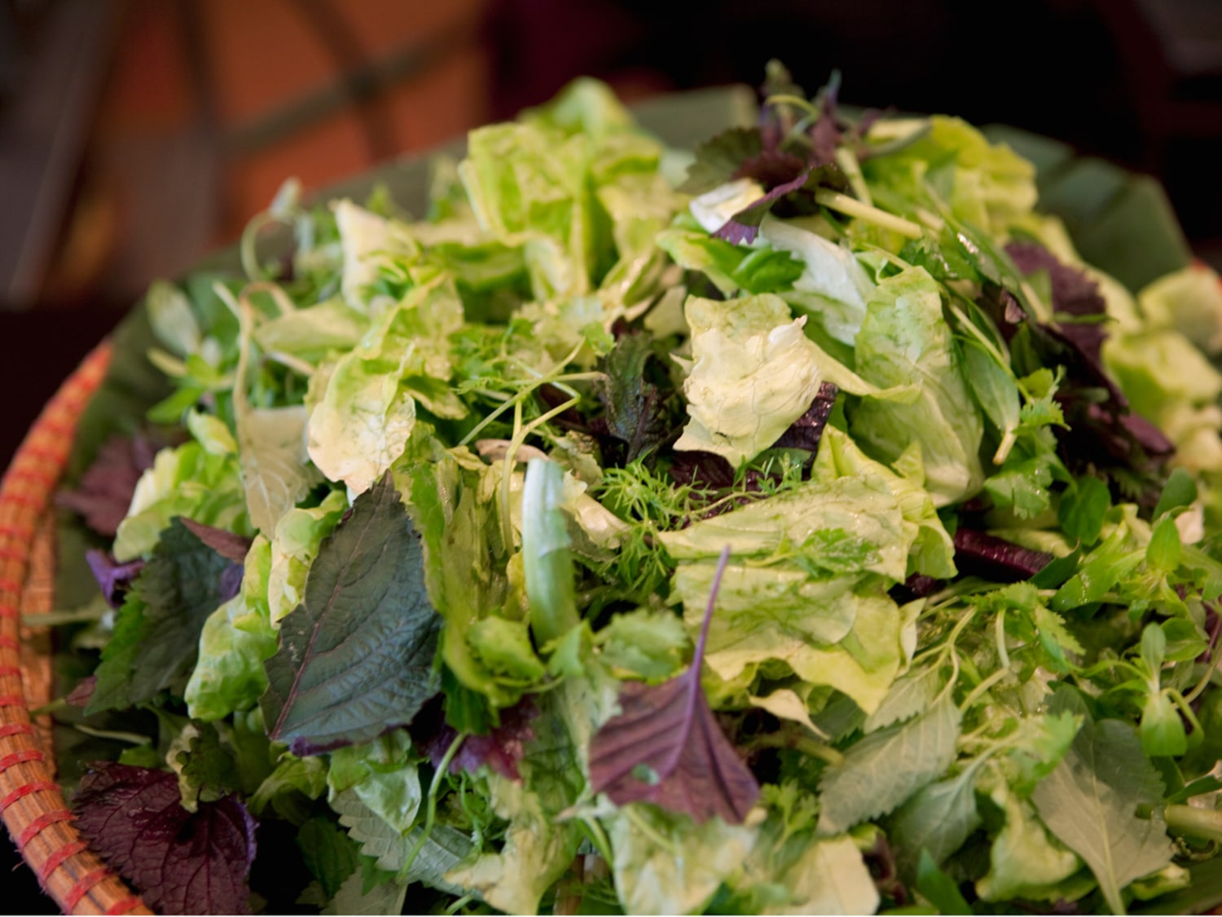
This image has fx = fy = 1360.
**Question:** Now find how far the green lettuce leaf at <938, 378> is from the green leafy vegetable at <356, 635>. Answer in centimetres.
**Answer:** 19.7

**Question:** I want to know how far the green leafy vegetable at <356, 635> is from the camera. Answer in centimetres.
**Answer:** 39.6

